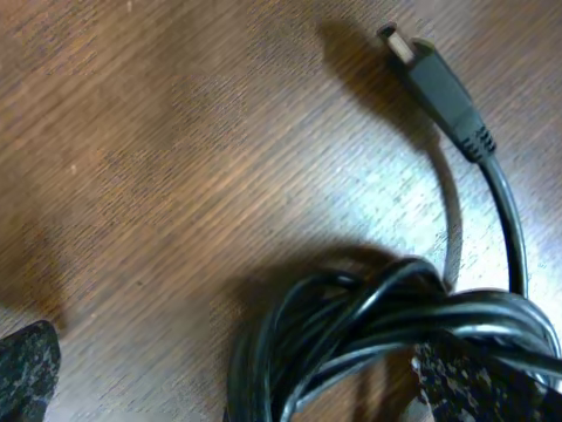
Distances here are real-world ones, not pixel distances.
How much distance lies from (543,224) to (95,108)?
0.580 ft

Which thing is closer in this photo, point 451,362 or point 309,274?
point 451,362

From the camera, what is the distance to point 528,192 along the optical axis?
16.1cm

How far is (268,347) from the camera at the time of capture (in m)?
0.116

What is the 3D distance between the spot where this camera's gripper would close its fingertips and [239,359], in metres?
0.029

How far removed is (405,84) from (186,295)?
94 millimetres

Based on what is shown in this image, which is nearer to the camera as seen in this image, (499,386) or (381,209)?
(499,386)

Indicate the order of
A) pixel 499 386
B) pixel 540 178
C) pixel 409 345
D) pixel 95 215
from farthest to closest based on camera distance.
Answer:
pixel 540 178, pixel 409 345, pixel 95 215, pixel 499 386

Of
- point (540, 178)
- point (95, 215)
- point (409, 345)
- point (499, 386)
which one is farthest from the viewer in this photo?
point (540, 178)

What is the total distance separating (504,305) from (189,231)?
103mm

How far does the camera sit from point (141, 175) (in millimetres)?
102

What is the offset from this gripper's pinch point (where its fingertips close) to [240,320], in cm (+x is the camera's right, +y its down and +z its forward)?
(-0.4, 0.1, 2.7)

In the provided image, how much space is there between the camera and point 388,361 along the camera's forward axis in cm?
14.8

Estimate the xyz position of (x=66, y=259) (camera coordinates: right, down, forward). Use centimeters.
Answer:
(-5.9, 1.3, 9.9)

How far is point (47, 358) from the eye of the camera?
84 millimetres

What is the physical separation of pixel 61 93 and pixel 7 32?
0.017m

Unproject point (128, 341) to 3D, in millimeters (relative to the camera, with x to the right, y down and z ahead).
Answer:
(-45, 39, 109)

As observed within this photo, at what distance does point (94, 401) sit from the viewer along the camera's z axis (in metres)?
0.108

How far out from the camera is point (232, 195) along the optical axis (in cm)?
11.3

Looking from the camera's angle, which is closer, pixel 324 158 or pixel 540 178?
pixel 324 158

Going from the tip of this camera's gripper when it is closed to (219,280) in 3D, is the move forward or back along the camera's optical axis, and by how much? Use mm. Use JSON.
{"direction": "forward", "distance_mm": 22}

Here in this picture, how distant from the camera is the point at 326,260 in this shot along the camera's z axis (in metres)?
0.130

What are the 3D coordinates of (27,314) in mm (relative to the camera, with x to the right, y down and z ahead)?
(-69, 28, 97)

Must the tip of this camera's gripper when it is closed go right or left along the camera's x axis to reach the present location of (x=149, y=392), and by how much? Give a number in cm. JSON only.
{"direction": "left", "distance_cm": 3.2}

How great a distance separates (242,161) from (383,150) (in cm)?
4.9

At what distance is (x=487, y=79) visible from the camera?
5.59 inches

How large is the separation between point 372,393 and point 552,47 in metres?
0.147
